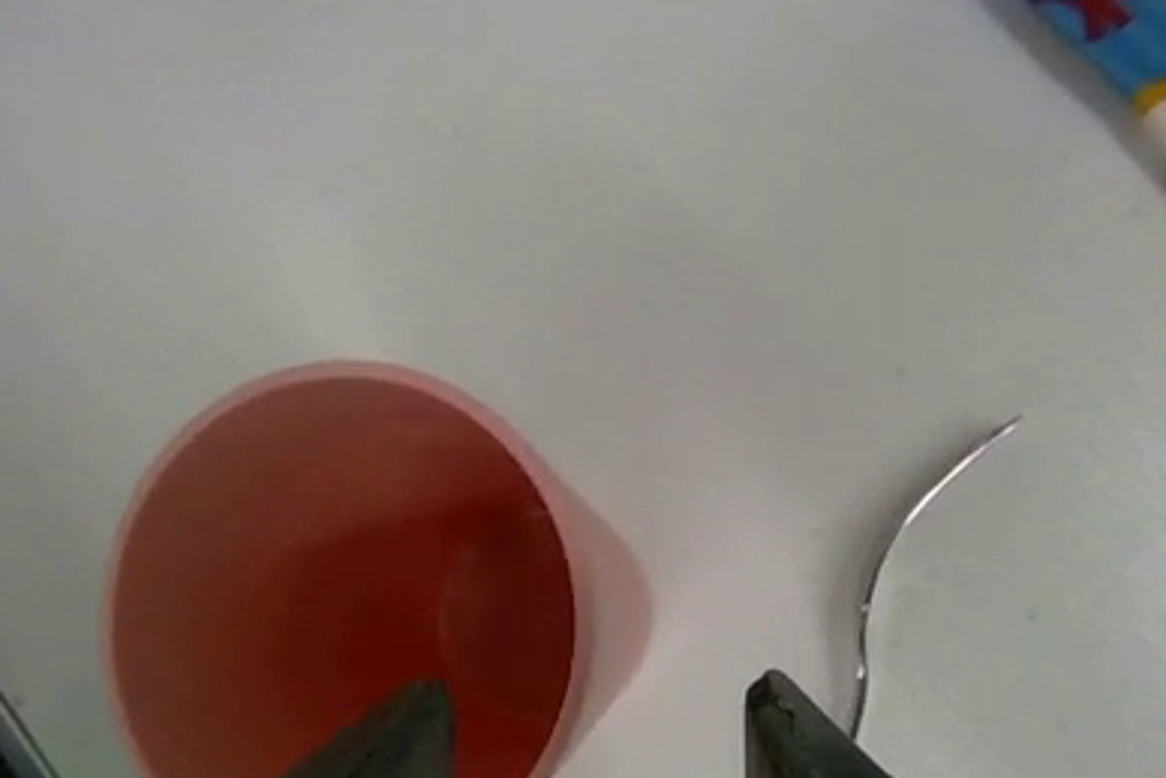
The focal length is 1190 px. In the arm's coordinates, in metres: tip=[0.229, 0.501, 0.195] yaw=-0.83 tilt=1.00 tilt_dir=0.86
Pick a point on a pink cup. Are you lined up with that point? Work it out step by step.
Pink cup: at (347, 536)
Going straight down, the gripper lands at: (731, 688)
Offset right in the picture ≈ -0.079 m
Offset up in the picture ≈ 0.034 m
Picture right, in the arm's axes = (cos(yaw), sin(yaw)) = (cos(-0.83), sin(-0.83)) = (0.675, -0.738)
Picture up, in the arm's axes = (-sin(yaw), cos(yaw)) = (0.738, 0.675)
Move = offset right * picture right + offset up * picture up = -0.079 * (0.675, -0.738) + 0.034 * (0.738, 0.675) = (-0.028, 0.081) m
New position = tip + move = (0.229, 0.501) + (-0.028, 0.081) = (0.201, 0.582) m
Length of the move = sqrt((-0.028)^2 + 0.081^2) = 0.086 m
Lined up (within 0.02 m)? 0.086 >= 0.02, so no
